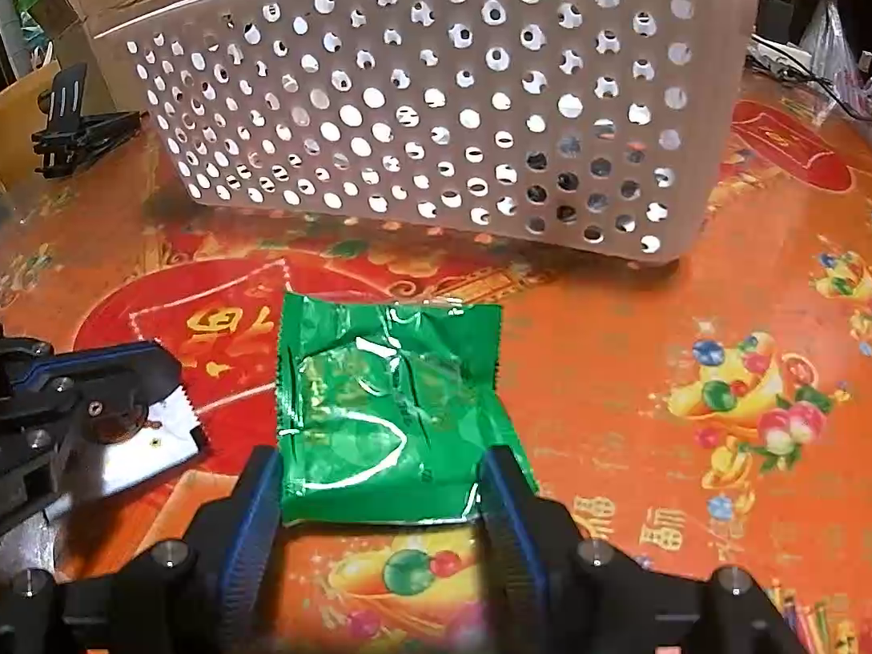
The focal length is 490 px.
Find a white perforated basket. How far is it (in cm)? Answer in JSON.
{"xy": [539, 94], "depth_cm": 14.0}
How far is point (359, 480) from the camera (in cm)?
12.2
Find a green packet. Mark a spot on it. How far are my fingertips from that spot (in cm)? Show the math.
Where the fingertips would meet: pixel (383, 464), depth: about 12.9 cm
Green packet: pixel (387, 406), depth: about 13.3 cm
Ahead = object depth - fingertip depth = 13.3 - 12.9 = 0.4 cm
Right of the fingertips: about 0.1 cm
Down from the fingertips: about -1.6 cm
Straight-line distance = sqrt(ahead^2 + right^2 + down^2) = sqrt(0.4^2 + 0.1^2 + (-1.6)^2) = 1.7 cm
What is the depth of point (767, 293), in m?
0.166
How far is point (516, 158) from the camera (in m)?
0.164
